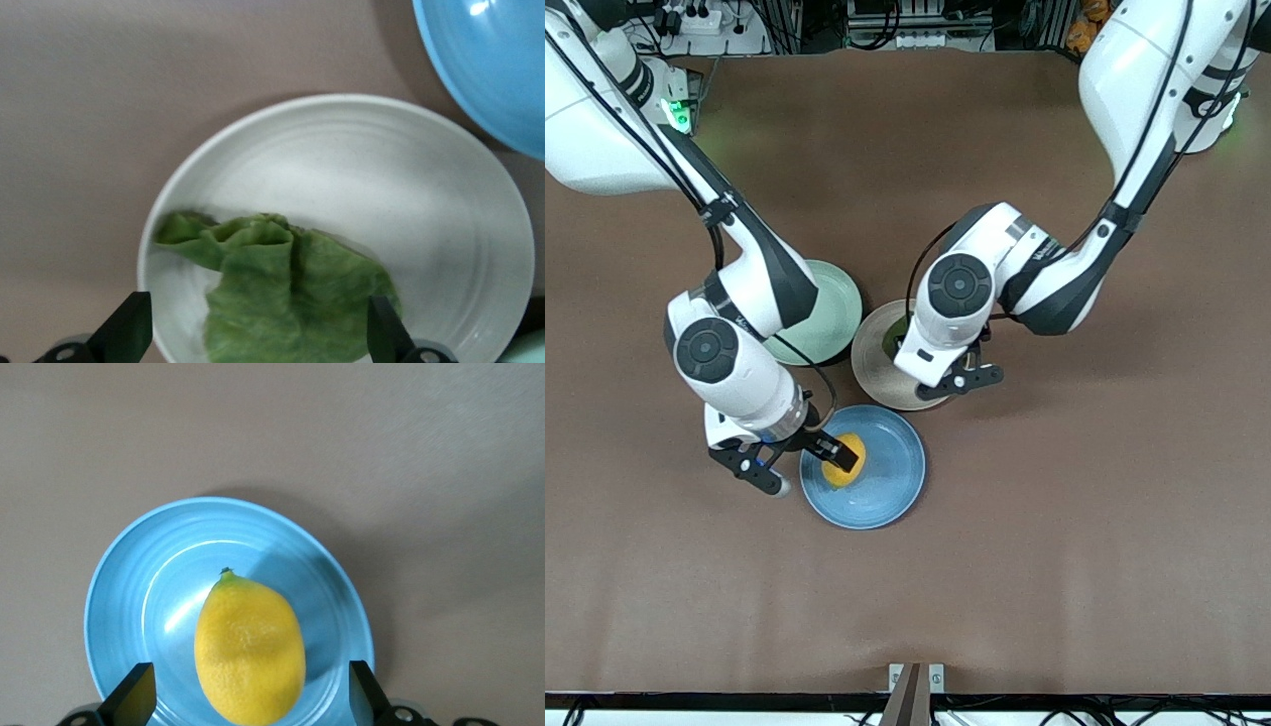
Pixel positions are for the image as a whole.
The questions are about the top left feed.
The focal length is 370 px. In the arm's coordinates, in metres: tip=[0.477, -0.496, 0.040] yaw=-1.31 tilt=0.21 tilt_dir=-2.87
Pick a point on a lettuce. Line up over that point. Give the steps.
Lettuce: at (281, 306)
Going straight down, the gripper lands at: (263, 279)
Error right in the image ≈ 0.009 m
Error up in the image ≈ -0.018 m
Image right, in the arm's axes = (cos(yaw), sin(yaw)) = (cos(-1.31), sin(-1.31)) = (0.258, -0.966)
Image up, in the arm's axes = (-sin(yaw), cos(yaw)) = (0.966, 0.258)
Move = error right × image right + error up × image up = 0.009 × (0.258, -0.966) + (-0.018) × (0.966, 0.258) = (-0.015, -0.013) m
Goal = tip + move = (0.477, -0.496) + (-0.015, -0.013) = (0.462, -0.509) m
Length of the move = √((-0.015)² + (-0.013)²) = 0.01985 m
Lined up before the move (within 0.02 m)? 0.01985 < 0.02, so yes
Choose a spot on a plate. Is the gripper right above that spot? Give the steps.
Plate: at (424, 198)
Going straight down, the gripper lands at: (263, 279)
Error right in the image ≈ 0.084 m
Error up in the image ≈ 0.038 m
Image right, in the arm's axes = (cos(yaw), sin(yaw)) = (cos(-1.31), sin(-1.31)) = (0.258, -0.966)
Image up, in the arm's axes = (-sin(yaw), cos(yaw)) = (0.966, 0.258)
Move = error right × image right + error up × image up = 0.084 × (0.258, -0.966) + 0.038 × (0.966, 0.258) = (0.058, -0.071) m
Goal = tip + move = (0.477, -0.496) + (0.058, -0.071) = (0.535, -0.567) m
Length of the move = √(0.058² + (-0.071)²) = 0.092 m
Lined up (within 0.02 m)? 0.092 ≥ 0.02, so no
